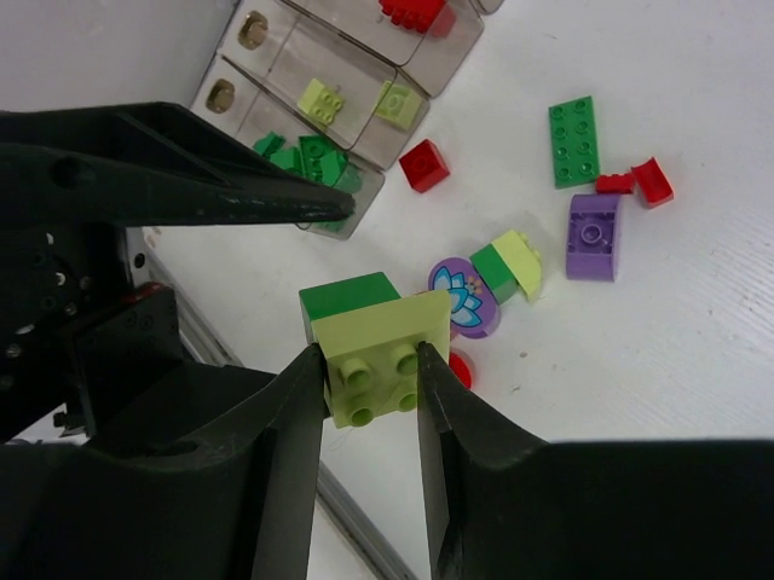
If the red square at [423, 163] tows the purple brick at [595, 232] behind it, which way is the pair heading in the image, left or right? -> left
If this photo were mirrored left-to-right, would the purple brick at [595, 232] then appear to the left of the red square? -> yes
